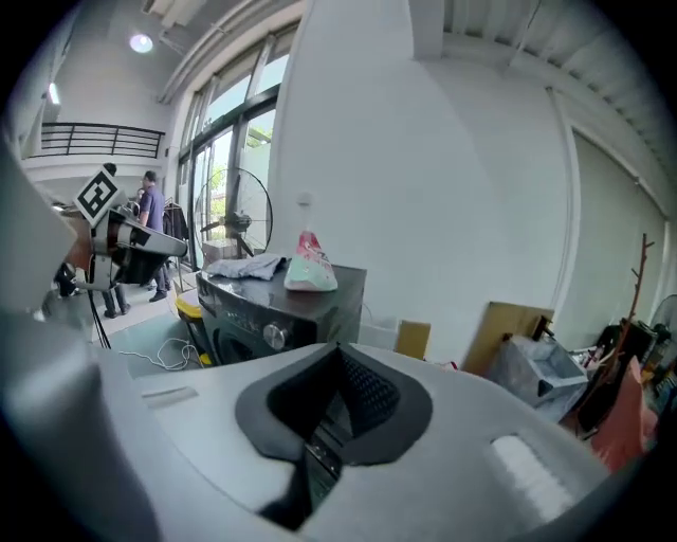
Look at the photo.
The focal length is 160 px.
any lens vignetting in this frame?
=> Yes, the corners are black from the fisheye lens.
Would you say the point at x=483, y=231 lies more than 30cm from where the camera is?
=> Yes.
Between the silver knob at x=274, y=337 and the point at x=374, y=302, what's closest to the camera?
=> The silver knob at x=274, y=337 is closer.
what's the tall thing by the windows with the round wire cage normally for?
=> blowing air to cool the room
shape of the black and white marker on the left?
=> square, tilted like a diamond
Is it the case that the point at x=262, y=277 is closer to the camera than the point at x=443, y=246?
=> Yes.
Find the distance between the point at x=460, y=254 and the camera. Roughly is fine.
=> Looks like 79cm.
